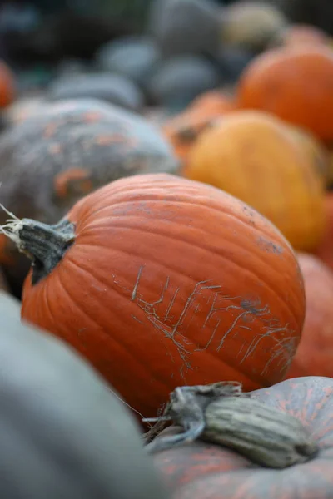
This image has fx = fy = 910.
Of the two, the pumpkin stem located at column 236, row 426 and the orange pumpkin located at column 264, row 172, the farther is the orange pumpkin.
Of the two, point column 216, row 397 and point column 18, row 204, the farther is point column 18, row 204.
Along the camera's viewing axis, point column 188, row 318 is 871 mm out.
